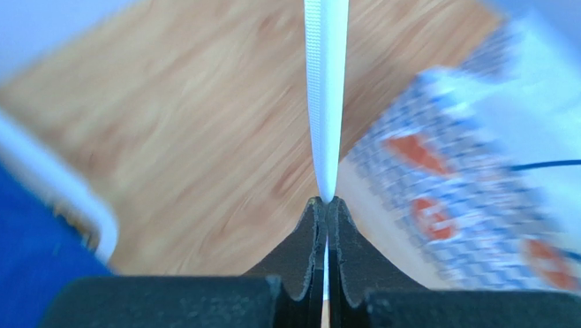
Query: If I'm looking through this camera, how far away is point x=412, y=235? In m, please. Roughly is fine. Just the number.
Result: 0.41
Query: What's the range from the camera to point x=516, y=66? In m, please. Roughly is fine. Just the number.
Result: 0.29
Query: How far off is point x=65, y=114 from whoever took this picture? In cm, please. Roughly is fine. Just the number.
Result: 50
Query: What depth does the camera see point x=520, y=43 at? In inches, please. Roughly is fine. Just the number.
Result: 11
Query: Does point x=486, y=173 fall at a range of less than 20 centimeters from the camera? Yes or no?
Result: no
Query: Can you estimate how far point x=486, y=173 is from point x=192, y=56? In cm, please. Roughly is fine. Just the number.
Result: 42
